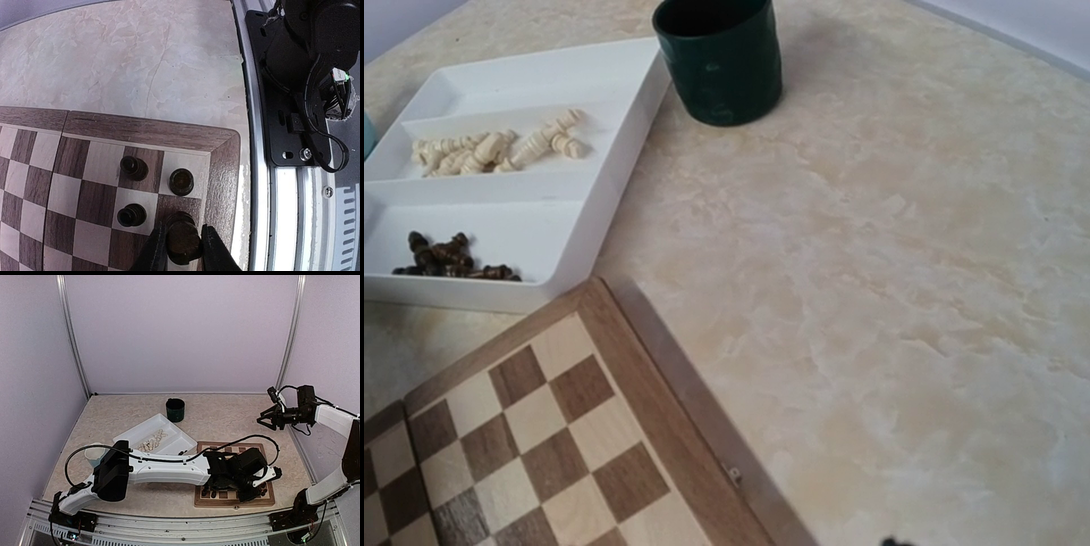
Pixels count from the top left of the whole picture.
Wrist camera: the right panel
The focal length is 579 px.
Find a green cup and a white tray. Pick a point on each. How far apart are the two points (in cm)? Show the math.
Green cup: at (717, 57), depth ≈ 38.6 cm
White tray: at (608, 171), depth ≈ 39.4 cm
Difference across the image ≈ 10.9 cm
Depth difference = 39.4 - 38.6 = 0.8 cm
Total distance = sqrt(difference across the image^2 + depth difference^2) = sqrt(10.9^2 + 0.8^2) = 10.9 cm
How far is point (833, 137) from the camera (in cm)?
41.2
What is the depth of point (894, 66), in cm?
44.8
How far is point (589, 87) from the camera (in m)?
0.521
